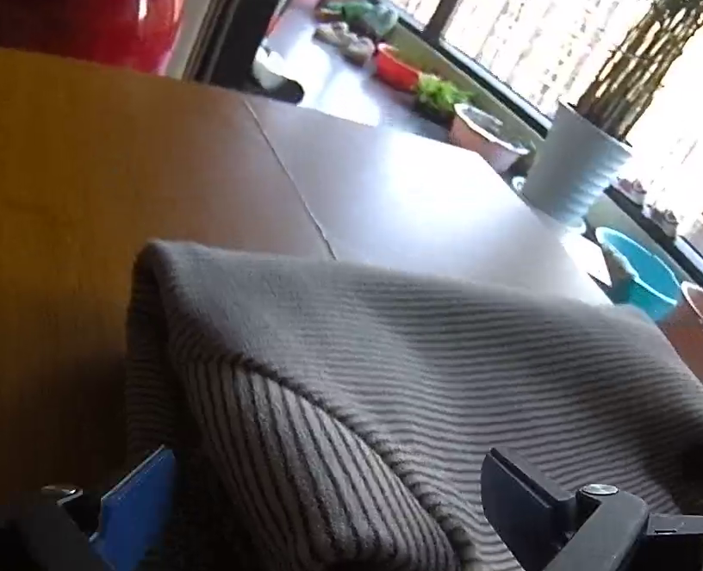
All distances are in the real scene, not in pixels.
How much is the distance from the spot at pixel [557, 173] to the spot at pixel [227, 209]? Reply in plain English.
About 1.88 metres.
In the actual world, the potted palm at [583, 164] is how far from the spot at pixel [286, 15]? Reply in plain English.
About 1.91 metres apart.
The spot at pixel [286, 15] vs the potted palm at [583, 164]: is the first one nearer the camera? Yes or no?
no
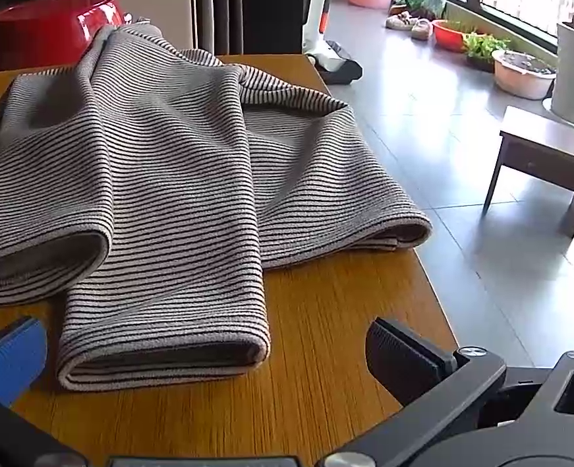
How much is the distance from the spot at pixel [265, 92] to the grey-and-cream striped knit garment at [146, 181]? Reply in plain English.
About 0.16 metres.
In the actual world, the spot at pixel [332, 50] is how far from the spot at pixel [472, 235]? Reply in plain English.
About 1.10 metres apart.
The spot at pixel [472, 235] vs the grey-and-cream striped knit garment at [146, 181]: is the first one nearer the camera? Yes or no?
no
